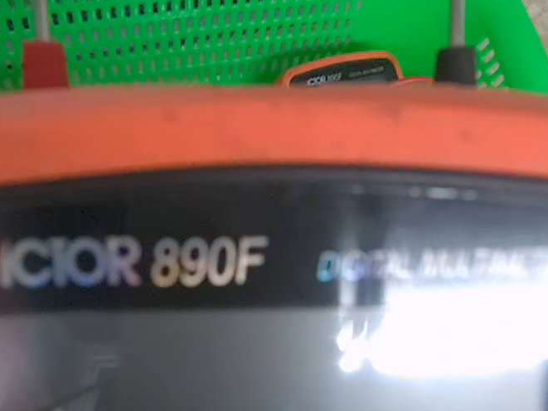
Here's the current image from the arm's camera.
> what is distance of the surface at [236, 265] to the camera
2.1 in
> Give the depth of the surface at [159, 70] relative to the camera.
12.5 in
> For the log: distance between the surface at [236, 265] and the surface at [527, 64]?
11.0 in
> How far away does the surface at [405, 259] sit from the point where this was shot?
2.2 in
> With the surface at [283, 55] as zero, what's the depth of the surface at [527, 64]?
-2.0 in
